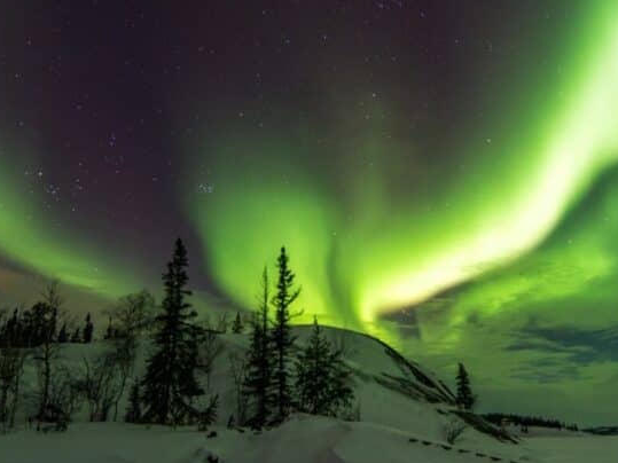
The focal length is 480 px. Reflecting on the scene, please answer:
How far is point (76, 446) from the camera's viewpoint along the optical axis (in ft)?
73.5

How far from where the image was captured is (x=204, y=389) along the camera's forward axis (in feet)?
144

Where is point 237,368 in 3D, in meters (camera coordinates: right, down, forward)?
(-5.93, 12.92, 47.23)

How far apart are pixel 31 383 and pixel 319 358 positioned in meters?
21.0

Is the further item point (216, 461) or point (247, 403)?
point (247, 403)

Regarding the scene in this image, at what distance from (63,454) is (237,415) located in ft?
64.3

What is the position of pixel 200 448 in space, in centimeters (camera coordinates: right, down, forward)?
(-398, 865, 2039)

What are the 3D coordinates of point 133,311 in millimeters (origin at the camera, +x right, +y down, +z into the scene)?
(-16660, 8131, 52488)

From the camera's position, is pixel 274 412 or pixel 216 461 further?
pixel 274 412

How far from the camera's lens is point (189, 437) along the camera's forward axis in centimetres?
2236

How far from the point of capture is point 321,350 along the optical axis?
142ft

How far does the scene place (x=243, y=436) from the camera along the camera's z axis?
884 inches

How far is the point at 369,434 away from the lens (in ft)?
59.6

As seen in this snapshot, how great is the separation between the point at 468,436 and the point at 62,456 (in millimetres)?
28973

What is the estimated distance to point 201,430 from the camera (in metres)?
25.6

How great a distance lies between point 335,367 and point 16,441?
91.4ft

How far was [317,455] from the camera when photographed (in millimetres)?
17012

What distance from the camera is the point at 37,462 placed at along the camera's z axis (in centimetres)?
2090

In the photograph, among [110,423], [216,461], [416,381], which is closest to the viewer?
[216,461]

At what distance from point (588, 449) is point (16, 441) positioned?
36.2 metres

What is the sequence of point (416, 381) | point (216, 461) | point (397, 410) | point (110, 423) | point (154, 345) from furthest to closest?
point (416, 381)
point (397, 410)
point (154, 345)
point (110, 423)
point (216, 461)

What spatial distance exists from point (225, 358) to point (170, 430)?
25.0m

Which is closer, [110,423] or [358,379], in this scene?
[110,423]
